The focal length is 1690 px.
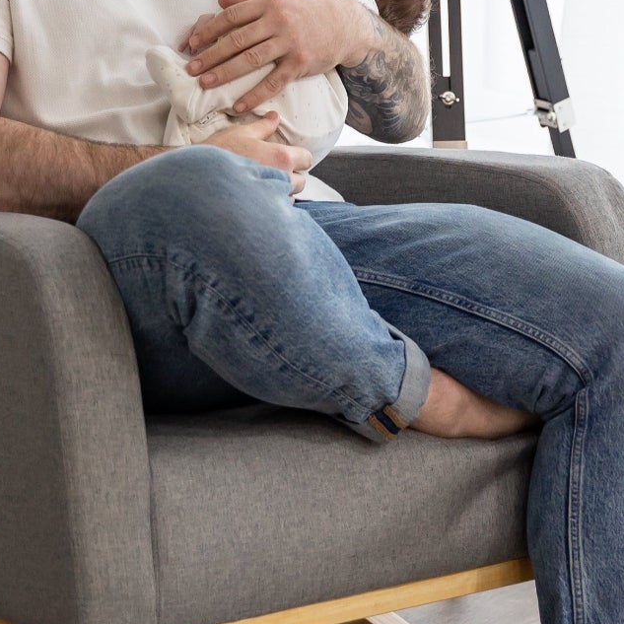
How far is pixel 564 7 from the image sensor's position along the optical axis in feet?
9.19

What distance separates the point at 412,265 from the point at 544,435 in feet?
0.66

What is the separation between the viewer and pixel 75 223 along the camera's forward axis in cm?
156

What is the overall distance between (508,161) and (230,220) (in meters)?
0.52

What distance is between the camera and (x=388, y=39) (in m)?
1.86

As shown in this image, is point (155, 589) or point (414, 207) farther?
point (414, 207)

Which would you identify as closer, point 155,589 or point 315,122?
point 155,589

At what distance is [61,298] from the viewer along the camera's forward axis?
1326 millimetres

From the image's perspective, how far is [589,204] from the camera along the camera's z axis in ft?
5.62

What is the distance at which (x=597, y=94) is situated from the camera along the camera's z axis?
2798 millimetres

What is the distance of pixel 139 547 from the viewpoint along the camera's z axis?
135cm

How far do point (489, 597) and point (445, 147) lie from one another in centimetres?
58

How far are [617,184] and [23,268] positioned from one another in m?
0.71

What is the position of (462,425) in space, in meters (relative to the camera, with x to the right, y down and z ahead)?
(0.14, 0.10, 1.53)

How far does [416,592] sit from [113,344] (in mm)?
382

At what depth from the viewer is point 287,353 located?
139 centimetres

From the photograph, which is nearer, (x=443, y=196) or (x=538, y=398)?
(x=538, y=398)

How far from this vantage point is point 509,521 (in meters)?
1.55

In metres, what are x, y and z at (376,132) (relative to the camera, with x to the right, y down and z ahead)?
(0.08, -0.21, 1.97)

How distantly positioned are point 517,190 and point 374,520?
1.45ft

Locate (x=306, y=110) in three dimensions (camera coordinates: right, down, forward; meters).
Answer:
(-0.01, -0.21, 1.75)
